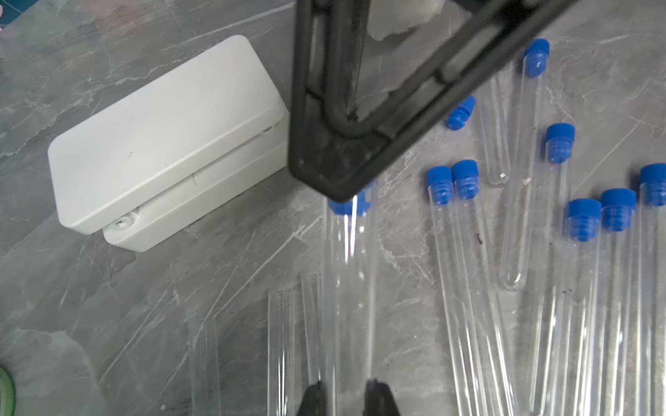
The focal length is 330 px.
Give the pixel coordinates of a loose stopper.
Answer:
[459, 112]

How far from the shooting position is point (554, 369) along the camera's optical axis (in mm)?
163

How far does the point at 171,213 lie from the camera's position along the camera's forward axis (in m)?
0.221

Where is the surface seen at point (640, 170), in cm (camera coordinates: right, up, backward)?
(18.2, 2.1, -18.2)

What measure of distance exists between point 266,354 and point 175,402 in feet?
0.198

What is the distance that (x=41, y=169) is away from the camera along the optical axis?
28.9 centimetres

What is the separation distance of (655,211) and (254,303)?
0.243 meters

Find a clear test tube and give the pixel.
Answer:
(347, 300)

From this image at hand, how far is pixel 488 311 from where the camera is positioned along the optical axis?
179 millimetres

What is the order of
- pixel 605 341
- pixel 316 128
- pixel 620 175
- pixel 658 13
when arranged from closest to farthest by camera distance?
pixel 316 128 → pixel 605 341 → pixel 620 175 → pixel 658 13

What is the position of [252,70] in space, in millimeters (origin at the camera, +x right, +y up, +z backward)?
(-48, 78, -205)

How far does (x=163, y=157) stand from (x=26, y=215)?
167 mm

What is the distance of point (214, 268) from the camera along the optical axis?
225 millimetres

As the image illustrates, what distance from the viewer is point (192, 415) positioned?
7.72 inches

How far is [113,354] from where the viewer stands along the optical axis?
22.0 centimetres

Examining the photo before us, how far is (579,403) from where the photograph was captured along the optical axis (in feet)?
0.511

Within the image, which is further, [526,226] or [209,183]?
[209,183]

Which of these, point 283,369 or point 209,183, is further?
point 209,183

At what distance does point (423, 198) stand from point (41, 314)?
27.2 centimetres
